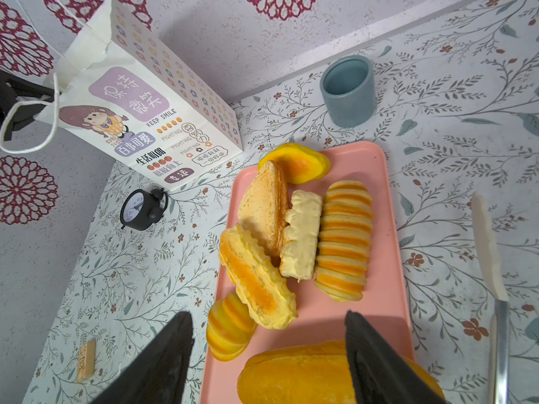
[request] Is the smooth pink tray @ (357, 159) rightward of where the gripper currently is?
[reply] Yes
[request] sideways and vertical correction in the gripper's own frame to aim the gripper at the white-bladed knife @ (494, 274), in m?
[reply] Right by 0.198 m and down by 0.058 m
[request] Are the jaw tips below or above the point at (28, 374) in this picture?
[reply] Above
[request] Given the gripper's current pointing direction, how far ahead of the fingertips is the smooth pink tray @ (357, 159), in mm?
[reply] 276 mm
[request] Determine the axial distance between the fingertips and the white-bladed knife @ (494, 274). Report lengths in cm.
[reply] 8.3 cm
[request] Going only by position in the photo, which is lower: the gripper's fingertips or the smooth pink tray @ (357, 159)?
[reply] The gripper's fingertips
